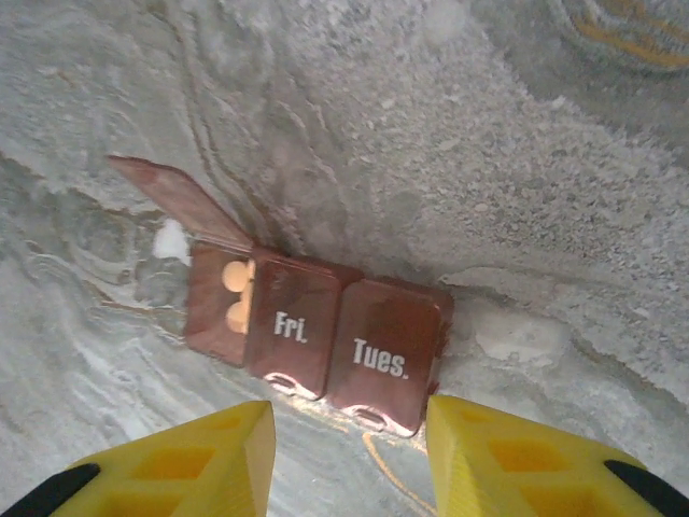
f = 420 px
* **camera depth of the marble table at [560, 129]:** 0.110 meters
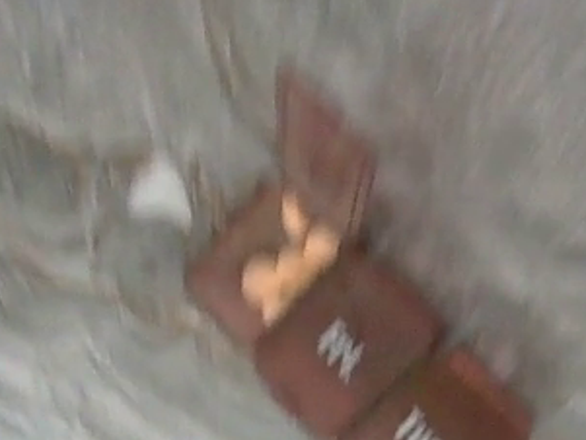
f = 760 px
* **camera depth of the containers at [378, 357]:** 0.169 meters
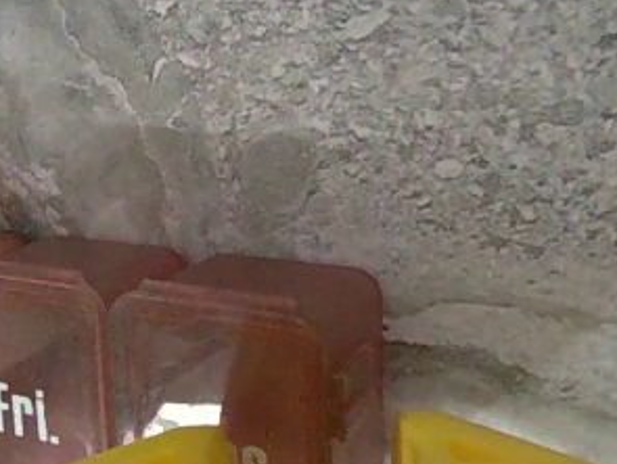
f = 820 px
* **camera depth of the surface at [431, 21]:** 0.096 meters
